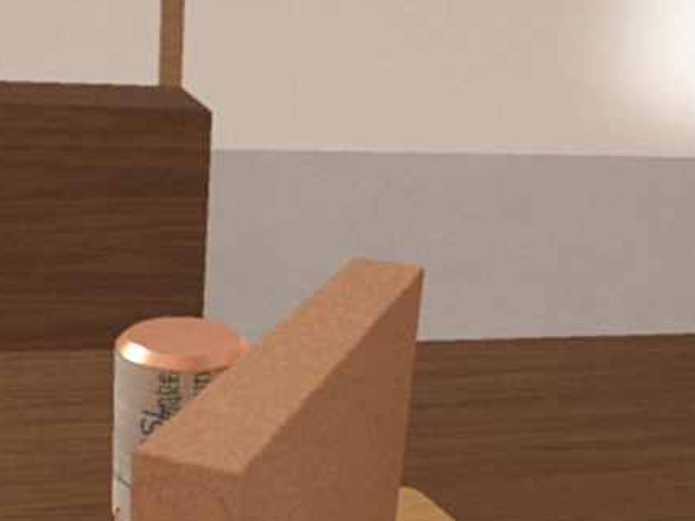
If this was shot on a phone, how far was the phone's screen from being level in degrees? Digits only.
75

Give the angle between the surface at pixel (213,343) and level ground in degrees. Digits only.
0

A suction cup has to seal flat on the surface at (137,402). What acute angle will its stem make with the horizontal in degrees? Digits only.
0

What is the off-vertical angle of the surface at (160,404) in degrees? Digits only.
0

